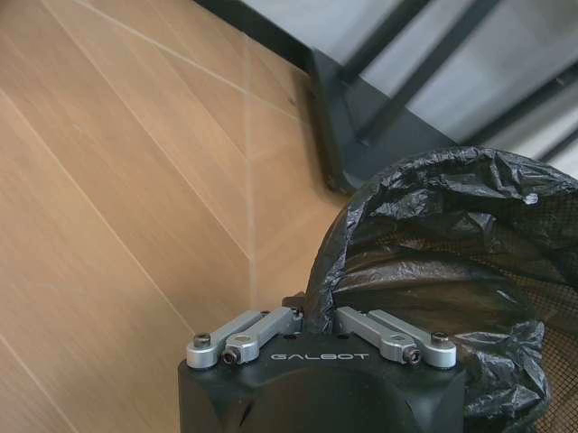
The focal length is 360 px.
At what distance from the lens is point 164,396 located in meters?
0.385

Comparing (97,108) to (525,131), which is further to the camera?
(525,131)

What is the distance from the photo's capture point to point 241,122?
73.4 cm

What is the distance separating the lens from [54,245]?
389mm

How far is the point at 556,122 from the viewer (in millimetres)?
1065

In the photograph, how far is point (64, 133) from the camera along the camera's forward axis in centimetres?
46.6

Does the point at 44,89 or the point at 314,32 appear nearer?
the point at 44,89

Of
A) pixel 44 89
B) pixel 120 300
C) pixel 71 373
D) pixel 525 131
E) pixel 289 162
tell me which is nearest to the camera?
pixel 71 373

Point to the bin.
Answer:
(452, 262)

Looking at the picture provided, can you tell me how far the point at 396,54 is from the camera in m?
1.009

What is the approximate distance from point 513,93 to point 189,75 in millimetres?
1009

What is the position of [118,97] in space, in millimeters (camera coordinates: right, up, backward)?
(-272, 193, -558)

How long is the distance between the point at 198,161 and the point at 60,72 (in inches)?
9.01

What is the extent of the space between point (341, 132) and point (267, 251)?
345 mm

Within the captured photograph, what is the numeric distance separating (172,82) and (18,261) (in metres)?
0.429

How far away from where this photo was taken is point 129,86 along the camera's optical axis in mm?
586

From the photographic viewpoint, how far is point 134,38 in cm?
65.7

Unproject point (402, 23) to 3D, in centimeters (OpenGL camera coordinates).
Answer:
(25.0, 44.3, -79.4)
